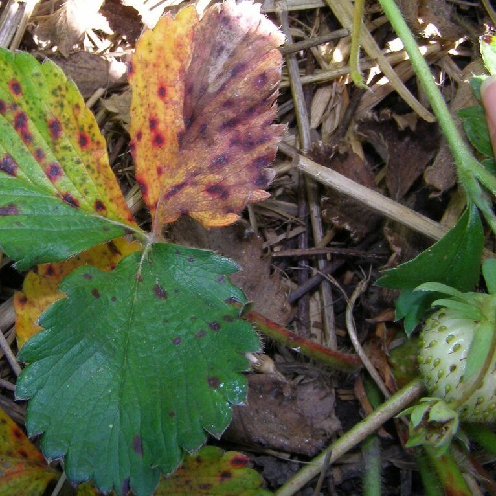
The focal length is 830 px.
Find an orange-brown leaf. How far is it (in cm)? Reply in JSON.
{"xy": [206, 112], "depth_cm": 17.0}
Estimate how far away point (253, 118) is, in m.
0.169
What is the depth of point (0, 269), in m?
0.190
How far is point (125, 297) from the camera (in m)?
0.168
